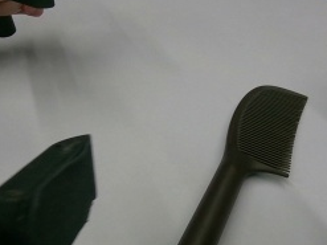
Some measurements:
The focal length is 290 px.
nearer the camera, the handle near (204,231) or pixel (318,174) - the handle near (204,231)
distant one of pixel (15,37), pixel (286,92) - pixel (15,37)
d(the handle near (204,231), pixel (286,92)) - 6.6 inches
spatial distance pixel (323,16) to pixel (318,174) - 11.5 inches
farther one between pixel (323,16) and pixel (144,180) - pixel (323,16)
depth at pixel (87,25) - 15.5 inches
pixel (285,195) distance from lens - 7.1 inches
